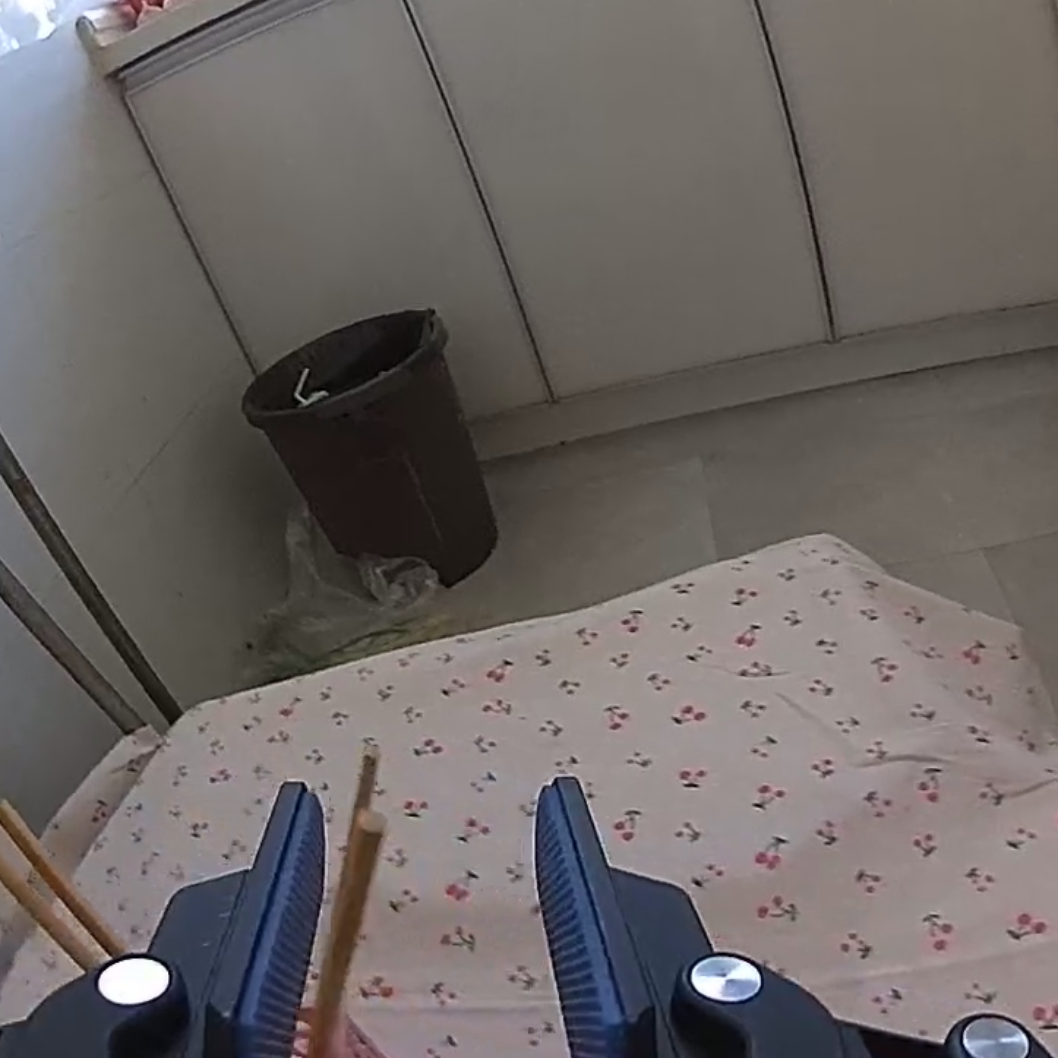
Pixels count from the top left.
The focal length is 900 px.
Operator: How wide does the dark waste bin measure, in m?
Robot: 0.214 meters
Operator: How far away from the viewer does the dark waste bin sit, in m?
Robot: 0.973 meters
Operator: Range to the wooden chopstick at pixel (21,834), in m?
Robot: 0.311 meters
